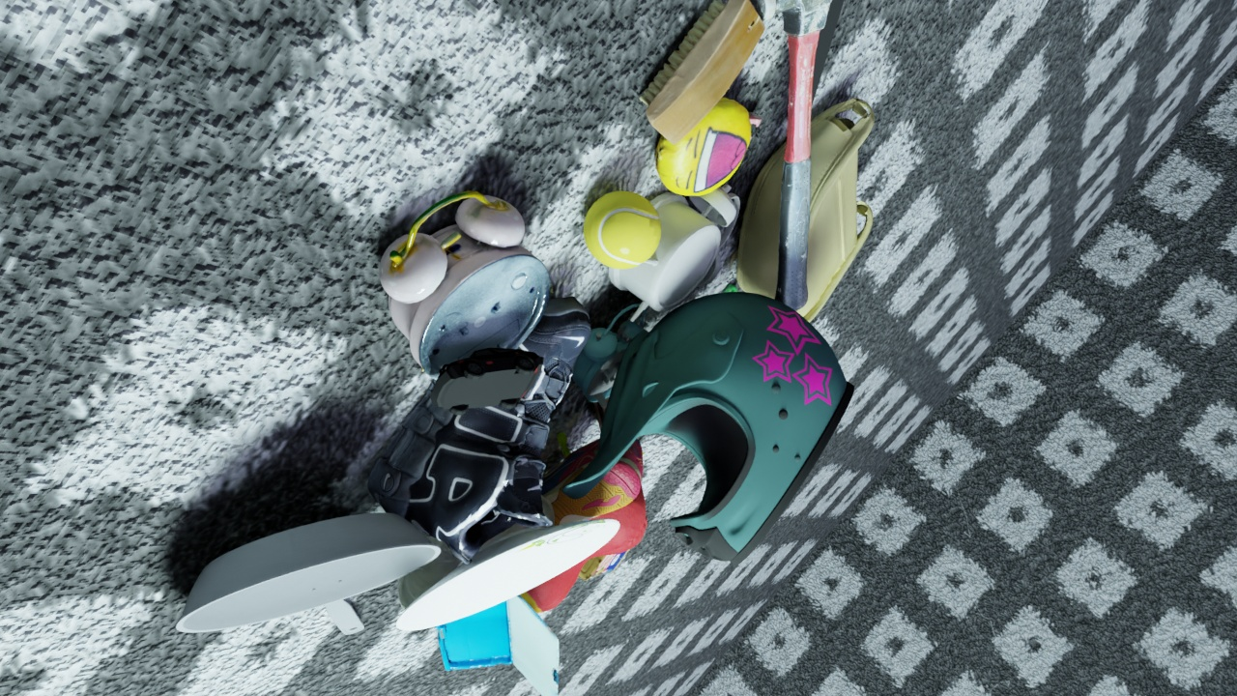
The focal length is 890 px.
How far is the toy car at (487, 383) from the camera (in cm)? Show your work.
Endpoints: (434, 384), (543, 374)
Actual span ~ 8.1 cm
Span in the image = sqrt((543 - 434)**2 + (384 - 374)**2) = 109 px
Distance from the camera = focal length * actual span / span in the image = 890 * 8.1 / 109 = 66.1 cm
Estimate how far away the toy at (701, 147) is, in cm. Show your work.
Endpoints: (661, 181), (759, 120)
Actual span ~ 10.0 cm
Span in the image = sqrt((759 - 661)**2 + (181 - 120)**2) = 115 px
Distance from the camera = focal length * actual span / span in the image = 890 * 10.0 / 115 = 77.4 cm
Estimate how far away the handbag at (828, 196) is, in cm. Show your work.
Endpoints: (860, 98), (772, 297)
Actual span ~ 24.1 cm
Span in the image = sqrt((860 - 772)**2 + (297 - 98)**2) = 218 px
Distance from the camera = focal length * actual span / span in the image = 890 * 24.1 / 218 = 98.4 cm
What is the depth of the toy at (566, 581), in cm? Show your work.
Endpoints: (526, 599), (646, 507)
Actual span ~ 18.8 cm
Span in the image = sqrt((646 - 526)**2 + (599 - 507)**2) = 151 px
Distance from the camera = focal length * actual span / span in the image = 890 * 18.8 / 151 = 110.8 cm
